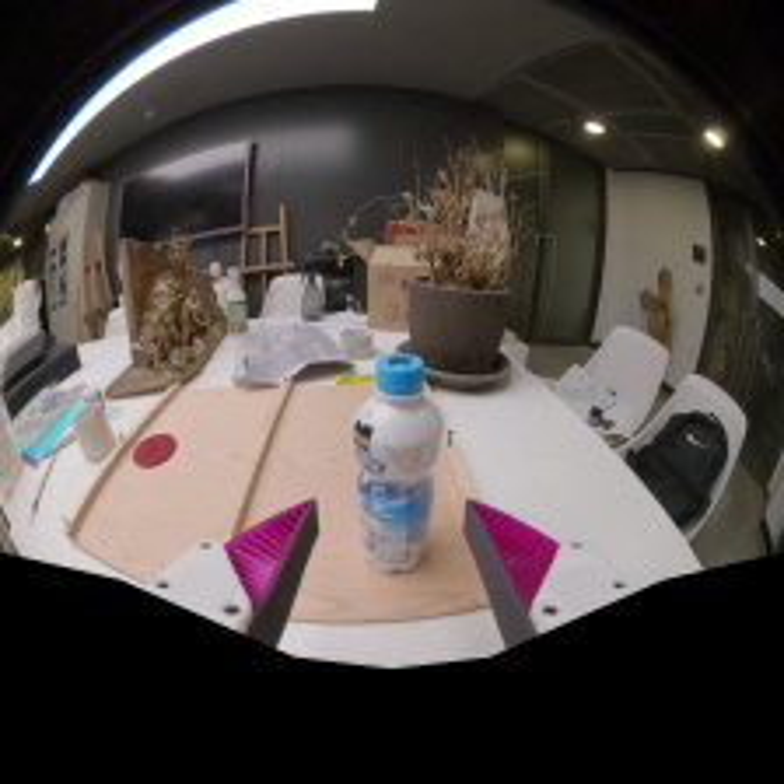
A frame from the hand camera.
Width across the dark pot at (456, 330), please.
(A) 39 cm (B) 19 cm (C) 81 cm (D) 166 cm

B

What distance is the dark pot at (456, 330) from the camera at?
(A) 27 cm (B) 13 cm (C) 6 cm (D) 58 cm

D

